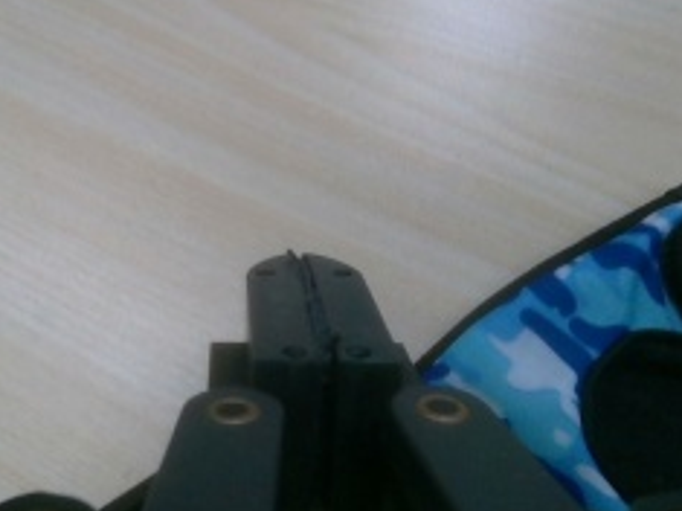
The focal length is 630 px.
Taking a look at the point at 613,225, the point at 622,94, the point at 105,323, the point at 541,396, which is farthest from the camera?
the point at 622,94

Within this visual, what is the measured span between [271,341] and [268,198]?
7.4cm

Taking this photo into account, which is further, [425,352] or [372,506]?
[425,352]

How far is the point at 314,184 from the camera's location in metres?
0.155

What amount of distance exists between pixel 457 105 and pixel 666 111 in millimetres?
55

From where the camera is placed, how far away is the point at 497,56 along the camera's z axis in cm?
18.5

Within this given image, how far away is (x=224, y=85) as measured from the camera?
6.62 inches

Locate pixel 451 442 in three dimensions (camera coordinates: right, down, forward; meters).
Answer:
(0.011, 0.019, 0.067)

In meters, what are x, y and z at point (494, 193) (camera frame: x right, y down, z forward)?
(0.036, -0.015, 0.161)

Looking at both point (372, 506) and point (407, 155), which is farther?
point (407, 155)

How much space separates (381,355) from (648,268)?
8.9 centimetres

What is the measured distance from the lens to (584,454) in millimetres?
100

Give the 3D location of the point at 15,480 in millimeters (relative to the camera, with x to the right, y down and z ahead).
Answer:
(-62, 43, 111)

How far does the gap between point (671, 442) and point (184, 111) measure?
0.126 meters

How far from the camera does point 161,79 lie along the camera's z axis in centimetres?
16.7

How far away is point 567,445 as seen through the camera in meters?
0.100

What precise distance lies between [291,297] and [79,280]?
6.4cm

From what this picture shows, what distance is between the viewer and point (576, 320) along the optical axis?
0.138 meters

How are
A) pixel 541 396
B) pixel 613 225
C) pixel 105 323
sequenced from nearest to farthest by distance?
pixel 541 396 < pixel 105 323 < pixel 613 225

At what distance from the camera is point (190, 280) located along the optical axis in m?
0.138

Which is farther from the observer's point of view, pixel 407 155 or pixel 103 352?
pixel 407 155

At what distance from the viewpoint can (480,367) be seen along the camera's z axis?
118mm

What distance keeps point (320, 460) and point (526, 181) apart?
104mm
